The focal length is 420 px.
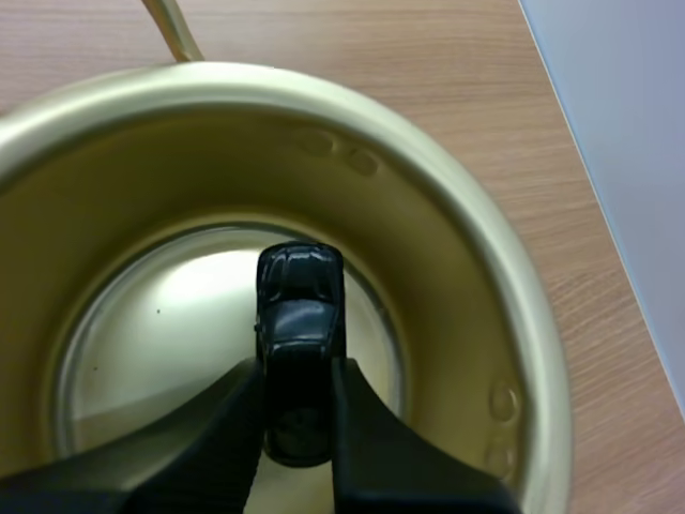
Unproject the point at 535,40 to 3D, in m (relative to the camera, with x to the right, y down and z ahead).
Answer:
(0.113, -0.131, 0.243)

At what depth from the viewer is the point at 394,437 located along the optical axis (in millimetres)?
67

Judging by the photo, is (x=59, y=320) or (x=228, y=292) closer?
(x=59, y=320)

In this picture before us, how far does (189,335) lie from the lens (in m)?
0.153

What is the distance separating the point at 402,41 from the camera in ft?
0.716

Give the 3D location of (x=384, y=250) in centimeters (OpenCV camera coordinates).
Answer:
(1.5, -0.4, 15.3)

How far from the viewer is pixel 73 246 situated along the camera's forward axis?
0.126 metres

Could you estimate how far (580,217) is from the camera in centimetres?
21.5

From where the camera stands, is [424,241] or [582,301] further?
[582,301]

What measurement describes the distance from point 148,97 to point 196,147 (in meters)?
0.020

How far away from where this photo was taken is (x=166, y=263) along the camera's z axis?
15.7 centimetres

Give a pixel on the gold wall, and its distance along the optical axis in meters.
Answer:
(450, 269), 0.129 meters

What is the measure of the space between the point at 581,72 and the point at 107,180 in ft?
0.763

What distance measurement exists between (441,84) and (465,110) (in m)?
0.019

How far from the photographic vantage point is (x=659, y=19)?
18.0 cm

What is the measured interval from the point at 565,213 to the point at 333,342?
0.530 feet

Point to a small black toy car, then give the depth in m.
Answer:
(301,322), 0.113 m

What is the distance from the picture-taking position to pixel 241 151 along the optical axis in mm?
128

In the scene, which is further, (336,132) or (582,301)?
(582,301)
